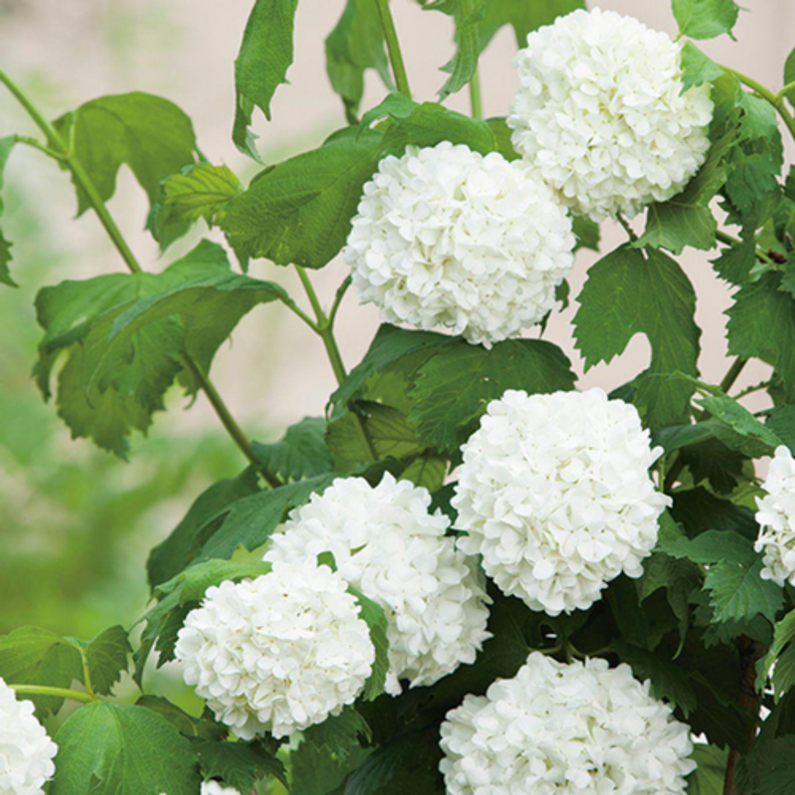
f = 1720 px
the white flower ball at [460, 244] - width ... 7 cm.
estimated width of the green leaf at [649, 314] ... 4 cm.
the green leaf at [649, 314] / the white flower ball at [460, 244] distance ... 7 cm.
